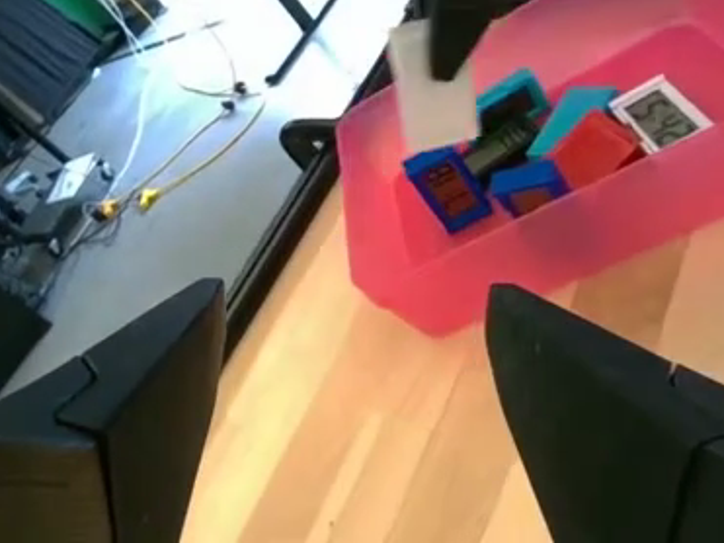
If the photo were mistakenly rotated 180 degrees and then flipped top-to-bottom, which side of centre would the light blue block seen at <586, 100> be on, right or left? Left.
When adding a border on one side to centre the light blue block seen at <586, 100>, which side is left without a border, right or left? Left.
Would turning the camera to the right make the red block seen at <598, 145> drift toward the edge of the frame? No.
